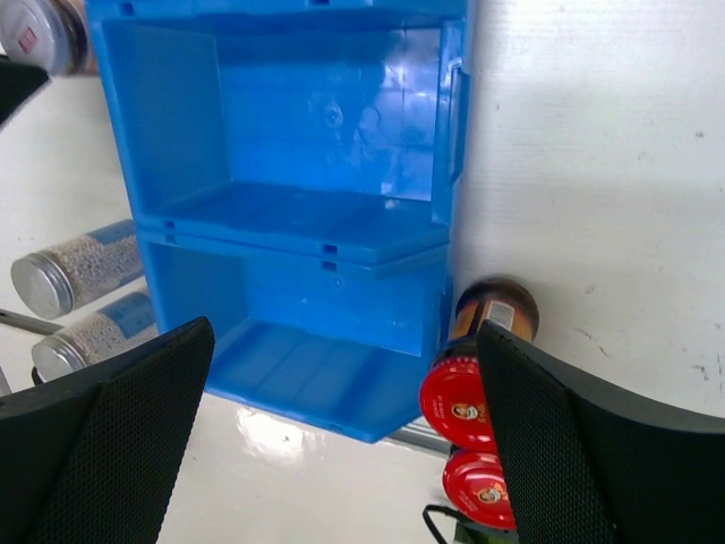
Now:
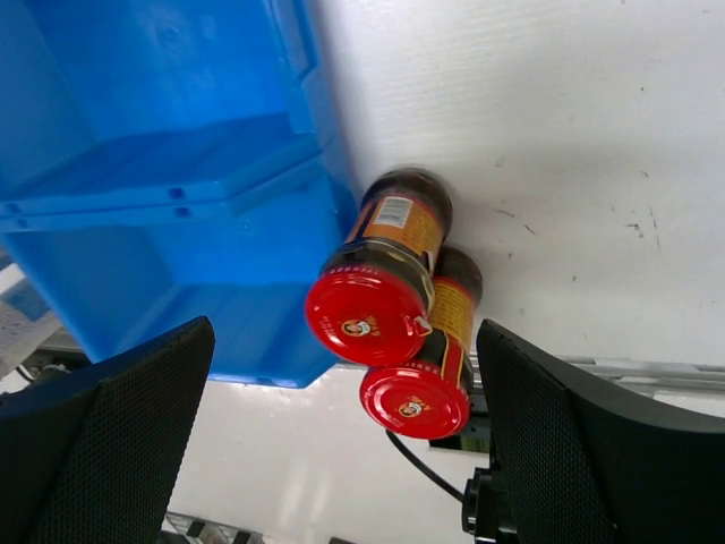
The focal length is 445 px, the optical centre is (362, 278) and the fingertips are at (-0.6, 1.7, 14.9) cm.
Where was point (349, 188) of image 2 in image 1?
[453, 281]
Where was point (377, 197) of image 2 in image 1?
[483, 299]
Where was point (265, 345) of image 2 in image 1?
[337, 394]
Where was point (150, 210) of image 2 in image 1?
[297, 256]
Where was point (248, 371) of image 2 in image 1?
[320, 415]
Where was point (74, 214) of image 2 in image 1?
[223, 243]
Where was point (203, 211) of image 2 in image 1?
[347, 269]
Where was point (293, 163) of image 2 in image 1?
[427, 251]
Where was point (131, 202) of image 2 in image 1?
[282, 246]
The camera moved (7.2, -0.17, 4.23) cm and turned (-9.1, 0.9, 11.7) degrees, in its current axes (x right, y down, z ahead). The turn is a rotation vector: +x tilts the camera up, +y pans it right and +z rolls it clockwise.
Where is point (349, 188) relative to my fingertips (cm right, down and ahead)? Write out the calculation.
In image 1: (453, 281)
Lens distortion: small
Corrected for the turn = (453, 281) rotated by (9.1, -0.9, -11.7) degrees = (439, 192)
Shift in x = 439 - 349 = 90 px
Pixels from centre = 439 - 362 = 77 px
Depth = (focal length · move right - pixels from centre · move ahead) / shift = (445 · 7.2 - 77 · 4.23) / 90 = (3204 - 325.71) / 90 = 2878.29 / 90 = 32.0 cm
Right of the camera = (x - centre x) · depth / focal length = (349 - 362) · 32.0 / 445 = -0.9 cm
Down from the camera = (y - centre y) · depth / focal length = (188 - 278) · 32.0 / 445 = -6.5 cm
From the fingertips = (right, down, depth) - fingertips = (-0.9, -6.5, 32.0) - (-0.6, 1.7, 14.9) = (-0.3, -8.2, 17.1) cm
Would closing now pinch that exact spot? no
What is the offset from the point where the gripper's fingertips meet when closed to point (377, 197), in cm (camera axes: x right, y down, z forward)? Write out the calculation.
In image 1: (483, 299)
Lens distortion: small
Corrected for the turn = (483, 299) rotated by (9.1, -0.9, -11.7) degrees = (471, 204)
Shift in x = 471 - 377 = 94 px
Pixels from centre = 471 - 362 = 109 px
Depth = (focal length · move right - pixels from centre · move ahead) / shift = (445 · 7.2 - 109 · 4.23) / 94 = (3204 - 461.07) / 94 = 2742.93 / 94 = 29.2 cm
Right of the camera = (x - centre x) · depth / focal length = (377 - 362) · 29.2 / 445 = 1.0 cm
Down from the camera = (y - centre y) · depth / focal length = (197 - 278) · 29.2 / 445 = -5.3 cm
From the fingertips = (right, down, depth) - fingertips = (1.0, -5.3, 29.2) - (-0.6, 1.7, 14.9) = (1.6, -7.0, 14.3) cm
Would closing now pinch that exact spot? no
